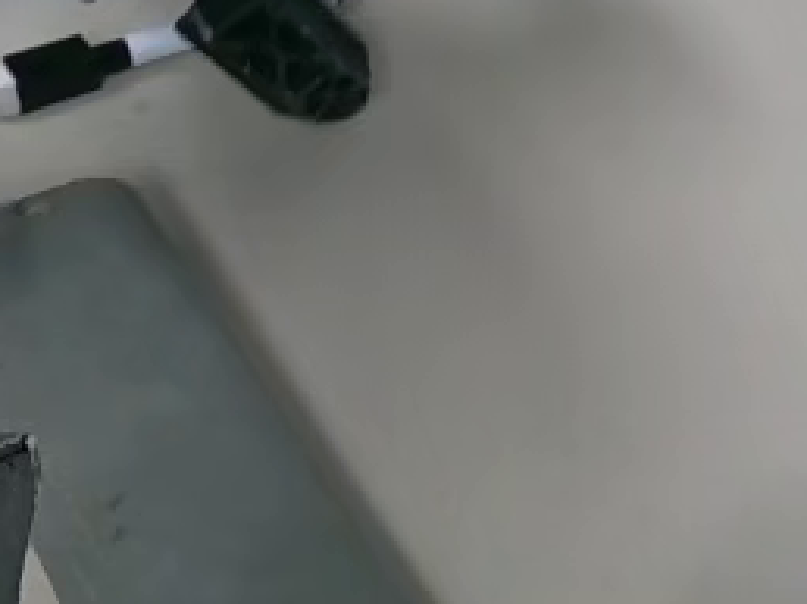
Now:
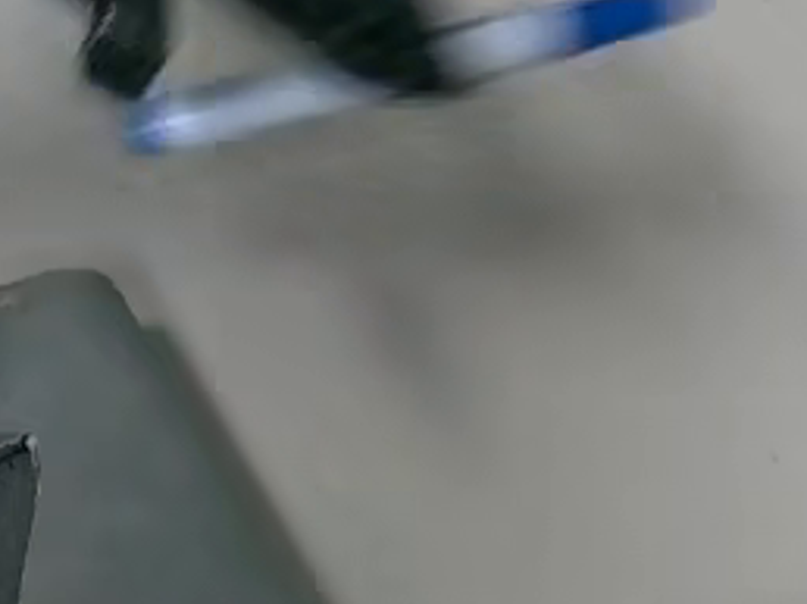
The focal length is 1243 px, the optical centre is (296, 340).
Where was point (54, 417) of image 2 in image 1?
[82, 318]
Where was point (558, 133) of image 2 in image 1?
[564, 35]
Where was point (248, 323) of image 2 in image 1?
[267, 226]
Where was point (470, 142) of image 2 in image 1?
[478, 47]
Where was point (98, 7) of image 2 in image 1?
moved
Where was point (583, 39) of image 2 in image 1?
moved
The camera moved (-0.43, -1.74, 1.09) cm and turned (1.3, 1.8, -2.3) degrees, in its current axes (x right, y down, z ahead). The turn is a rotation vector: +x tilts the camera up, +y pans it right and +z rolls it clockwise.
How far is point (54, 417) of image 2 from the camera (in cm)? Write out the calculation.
Match in image 1: (82, 318)
Lens distortion: small
Corrected for the turn = (82, 318) rotated by (-1.3, -1.8, 2.3) degrees = (42, 337)
Parallax in y = 337 - 417 = -80 px
Pixels from centre = 337 - 340 = -3 px
Depth = (focal length × move down - pixels from centre × move ahead) / parallax = (1243 × (-1.74) - (-3) × 1.09) / (-80) = (-2162.82 - (-3.27)) / (-80) = -2159.55 / (-80) = 27.0 cm
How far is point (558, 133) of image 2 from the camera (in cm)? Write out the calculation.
Match in image 1: (564, 35)
Lens distortion: small
Corrected for the turn = (564, 35) rotated by (-1.3, -1.8, 2.3) degrees = (533, 77)
Parallax in y = 77 - 133 = -56 px
Pixels from centre = 77 - 340 = -263 px
Depth = (focal length × move down - pixels from centre × move ahead) / parallax = (1243 × (-1.74) - (-263) × 1.09) / (-56) = (-2162.82 - (-286.67)) / (-56) = -1876.15 / (-56) = 33.5 cm
